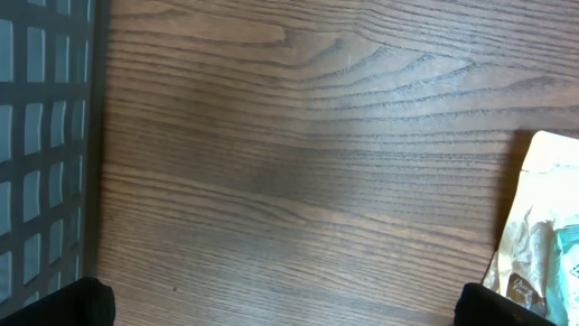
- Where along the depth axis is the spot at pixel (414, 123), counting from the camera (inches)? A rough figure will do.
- 10in
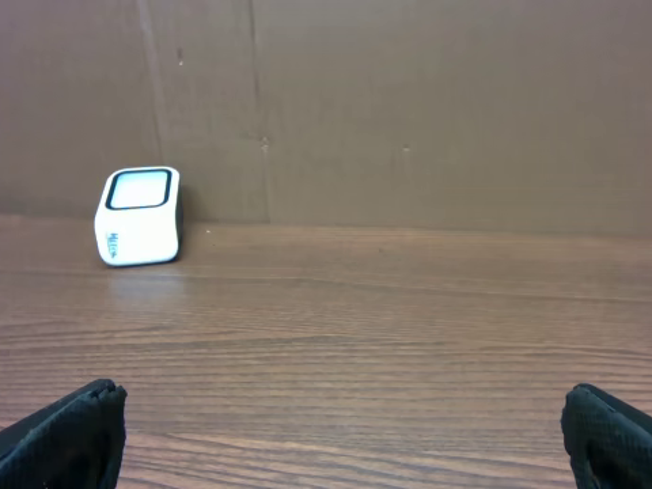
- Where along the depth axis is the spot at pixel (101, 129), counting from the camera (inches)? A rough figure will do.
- 25in
